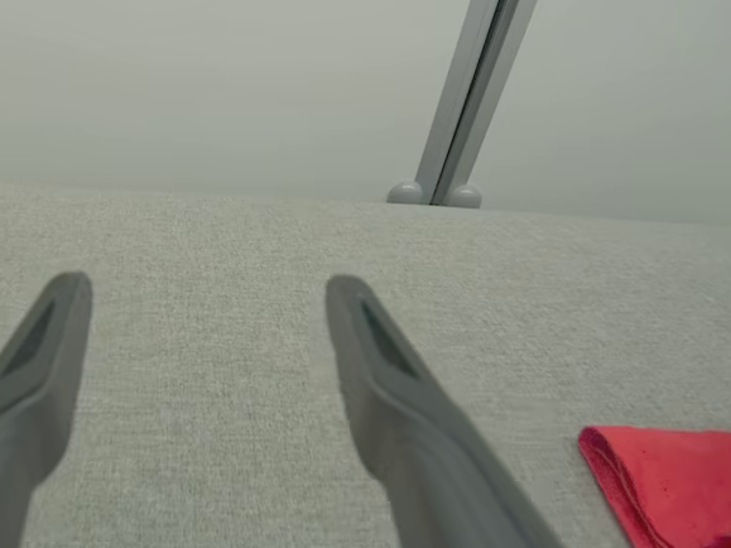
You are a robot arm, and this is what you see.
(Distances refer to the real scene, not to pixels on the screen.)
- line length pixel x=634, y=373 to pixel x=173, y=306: 0.212 m
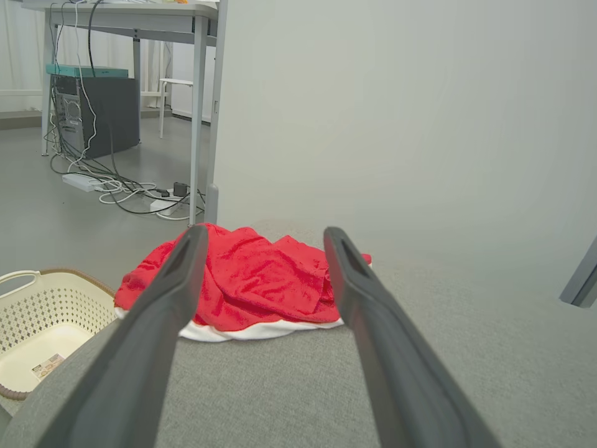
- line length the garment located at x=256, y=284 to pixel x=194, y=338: 0.092 m
